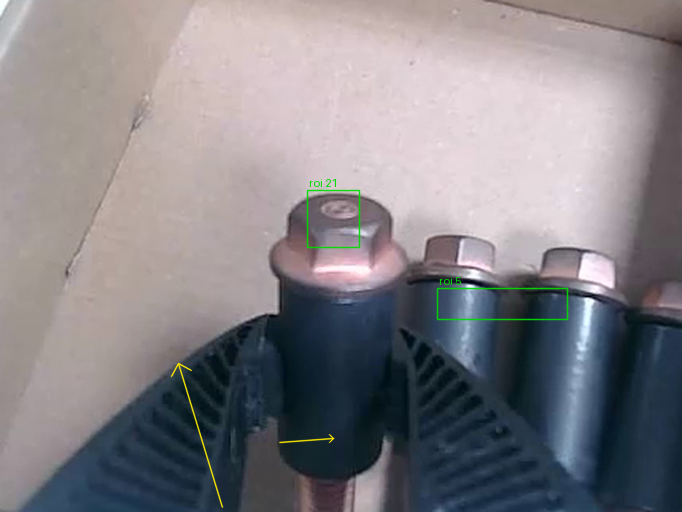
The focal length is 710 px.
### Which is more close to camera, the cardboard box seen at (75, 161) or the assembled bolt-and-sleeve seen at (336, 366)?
assembled bolt-and-sleeve

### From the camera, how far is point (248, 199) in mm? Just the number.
182

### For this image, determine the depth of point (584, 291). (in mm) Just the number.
145

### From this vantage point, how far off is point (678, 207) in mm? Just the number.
169

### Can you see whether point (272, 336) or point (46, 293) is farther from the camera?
point (46, 293)

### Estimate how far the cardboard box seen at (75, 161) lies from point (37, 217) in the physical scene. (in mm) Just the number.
17

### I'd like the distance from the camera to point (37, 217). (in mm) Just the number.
163

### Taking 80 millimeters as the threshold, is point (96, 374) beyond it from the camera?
yes

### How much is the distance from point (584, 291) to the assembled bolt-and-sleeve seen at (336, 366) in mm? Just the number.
57

